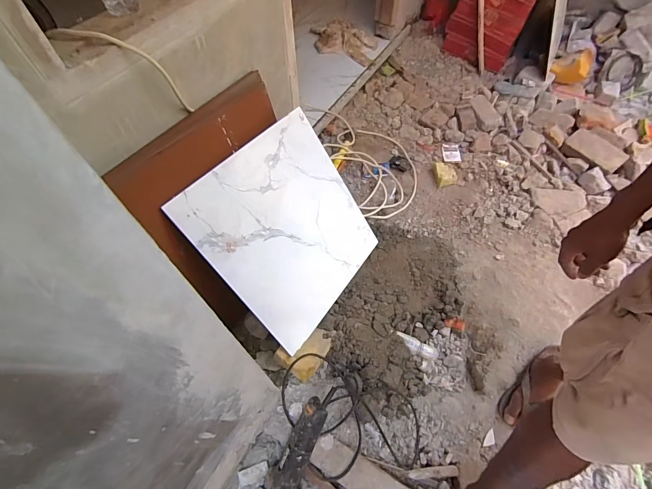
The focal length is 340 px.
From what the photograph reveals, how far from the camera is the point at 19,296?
0.168 metres

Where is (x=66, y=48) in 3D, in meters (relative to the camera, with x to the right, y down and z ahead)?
(-0.431, -0.326, 0.560)

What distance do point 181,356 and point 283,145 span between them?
678mm

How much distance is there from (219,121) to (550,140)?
1.321 m

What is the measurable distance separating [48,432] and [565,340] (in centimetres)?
57.8

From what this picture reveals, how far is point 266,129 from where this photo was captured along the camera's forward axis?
0.868 metres

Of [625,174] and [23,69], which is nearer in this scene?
[23,69]

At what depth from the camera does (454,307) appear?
1.036m

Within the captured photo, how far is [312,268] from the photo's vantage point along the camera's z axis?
962 mm

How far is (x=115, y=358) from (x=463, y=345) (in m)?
0.966

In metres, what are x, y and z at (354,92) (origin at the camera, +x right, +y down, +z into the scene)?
(0.125, -0.669, 1.479)

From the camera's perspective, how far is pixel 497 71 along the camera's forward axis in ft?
5.438

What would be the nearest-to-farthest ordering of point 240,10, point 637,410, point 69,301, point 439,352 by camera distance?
1. point 69,301
2. point 637,410
3. point 240,10
4. point 439,352

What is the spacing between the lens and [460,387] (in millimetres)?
948

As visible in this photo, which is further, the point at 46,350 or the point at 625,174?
the point at 625,174

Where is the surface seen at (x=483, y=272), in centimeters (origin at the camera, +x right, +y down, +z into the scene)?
(49.5, 8.8, 106.3)

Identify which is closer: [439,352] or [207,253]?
[207,253]

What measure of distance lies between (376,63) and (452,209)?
2.771ft

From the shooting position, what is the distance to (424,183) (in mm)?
1278

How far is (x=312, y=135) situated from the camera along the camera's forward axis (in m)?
0.975

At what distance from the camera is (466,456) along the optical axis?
81.9 centimetres

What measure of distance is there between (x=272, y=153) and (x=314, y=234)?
0.814 ft

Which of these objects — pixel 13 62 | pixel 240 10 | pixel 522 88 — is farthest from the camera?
pixel 522 88
